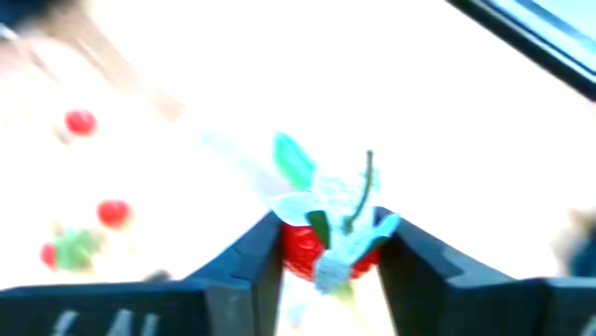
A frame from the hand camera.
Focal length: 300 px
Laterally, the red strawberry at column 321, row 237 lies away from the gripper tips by 6 mm left.
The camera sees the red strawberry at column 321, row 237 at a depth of 88 mm.
